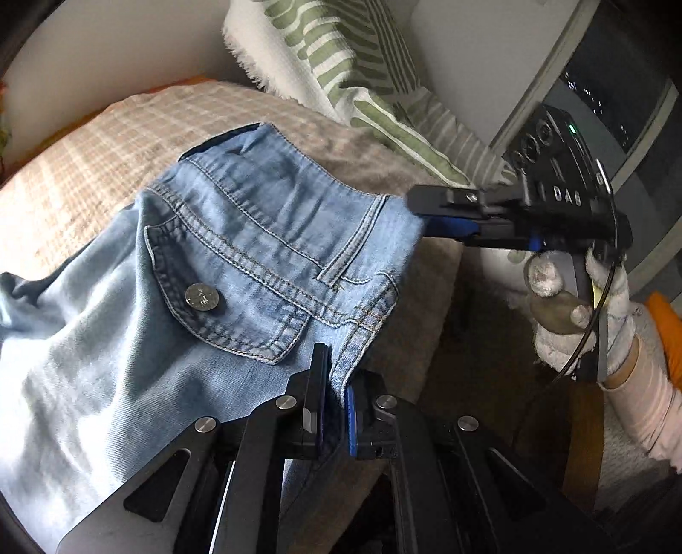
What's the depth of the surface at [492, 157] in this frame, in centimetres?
63 cm
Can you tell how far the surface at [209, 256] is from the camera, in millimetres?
151 mm
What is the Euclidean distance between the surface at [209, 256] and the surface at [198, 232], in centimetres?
2 cm
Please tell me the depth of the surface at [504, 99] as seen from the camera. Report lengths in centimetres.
71 cm
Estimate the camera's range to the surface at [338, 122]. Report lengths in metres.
0.36 m
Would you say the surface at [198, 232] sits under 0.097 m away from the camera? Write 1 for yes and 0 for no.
0
